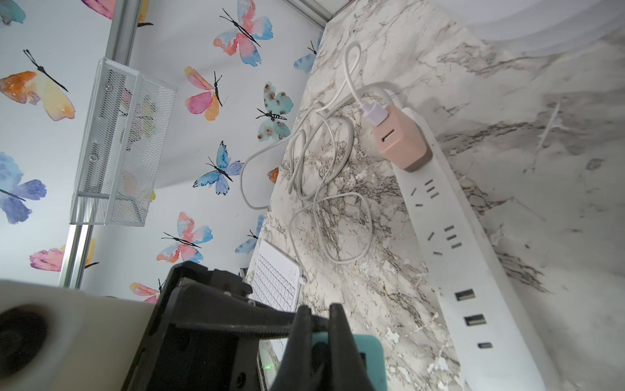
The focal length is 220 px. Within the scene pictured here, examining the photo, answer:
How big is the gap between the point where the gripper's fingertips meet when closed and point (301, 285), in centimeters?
29.8

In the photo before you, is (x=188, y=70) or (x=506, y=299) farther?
(x=188, y=70)

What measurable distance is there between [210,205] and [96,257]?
0.946 ft

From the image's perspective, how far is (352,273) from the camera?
277 mm

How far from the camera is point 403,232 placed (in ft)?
0.748

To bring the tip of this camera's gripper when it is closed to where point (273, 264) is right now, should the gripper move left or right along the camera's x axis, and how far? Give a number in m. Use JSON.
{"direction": "left", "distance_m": 0.091}

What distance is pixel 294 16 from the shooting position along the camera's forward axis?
23.04 inches

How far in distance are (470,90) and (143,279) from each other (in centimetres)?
81.1

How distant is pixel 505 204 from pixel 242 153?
0.596 meters

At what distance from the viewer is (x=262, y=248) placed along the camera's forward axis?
1.867 ft

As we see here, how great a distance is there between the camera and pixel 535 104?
15.8cm

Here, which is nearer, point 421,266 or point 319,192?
point 421,266

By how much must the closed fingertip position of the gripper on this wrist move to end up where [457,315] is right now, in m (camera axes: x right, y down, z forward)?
(0.097, 0.026, 0.053)

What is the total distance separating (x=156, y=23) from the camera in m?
0.479

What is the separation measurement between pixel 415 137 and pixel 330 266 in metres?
0.208

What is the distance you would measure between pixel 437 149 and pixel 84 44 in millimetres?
678

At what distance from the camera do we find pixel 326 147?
0.413 meters

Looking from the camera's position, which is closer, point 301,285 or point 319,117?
point 301,285

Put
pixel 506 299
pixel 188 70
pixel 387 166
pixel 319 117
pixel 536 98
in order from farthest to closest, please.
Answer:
1. pixel 188 70
2. pixel 319 117
3. pixel 387 166
4. pixel 536 98
5. pixel 506 299

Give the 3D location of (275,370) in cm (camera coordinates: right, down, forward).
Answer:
(-6.9, 29.0, 38.6)

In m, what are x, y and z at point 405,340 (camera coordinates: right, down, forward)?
(0.084, 0.125, 0.200)

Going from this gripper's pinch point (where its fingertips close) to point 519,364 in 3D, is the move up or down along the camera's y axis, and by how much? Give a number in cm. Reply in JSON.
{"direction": "down", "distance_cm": 3.5}

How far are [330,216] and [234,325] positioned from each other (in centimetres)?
25.2

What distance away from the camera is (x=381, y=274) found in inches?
9.39

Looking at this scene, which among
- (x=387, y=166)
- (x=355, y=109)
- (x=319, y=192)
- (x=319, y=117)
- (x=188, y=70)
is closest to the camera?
(x=387, y=166)

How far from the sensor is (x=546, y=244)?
0.138 meters

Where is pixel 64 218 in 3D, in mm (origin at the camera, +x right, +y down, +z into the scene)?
(-575, 52, 502)
